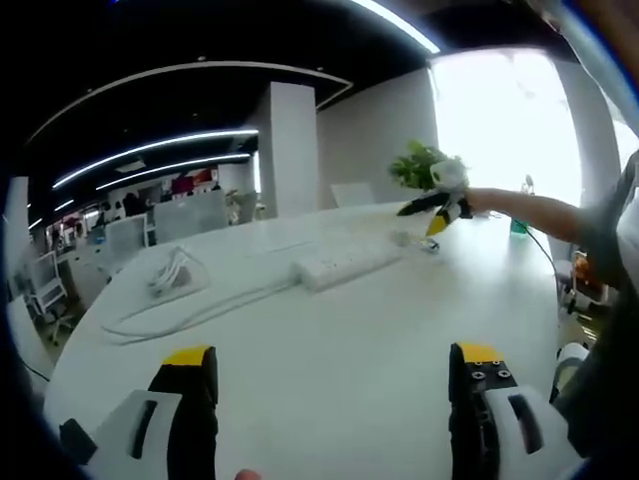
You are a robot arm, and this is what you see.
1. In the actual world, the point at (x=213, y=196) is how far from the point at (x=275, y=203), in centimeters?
About 162.7 centimeters
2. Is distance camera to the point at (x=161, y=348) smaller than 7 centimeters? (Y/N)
N
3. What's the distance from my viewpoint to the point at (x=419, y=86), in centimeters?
About 174.8 centimeters
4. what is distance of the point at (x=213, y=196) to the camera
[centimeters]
About 103.0 centimeters
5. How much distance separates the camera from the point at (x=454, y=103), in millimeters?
About 1538 millimeters
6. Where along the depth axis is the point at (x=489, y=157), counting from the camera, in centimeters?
About 146.5 centimeters
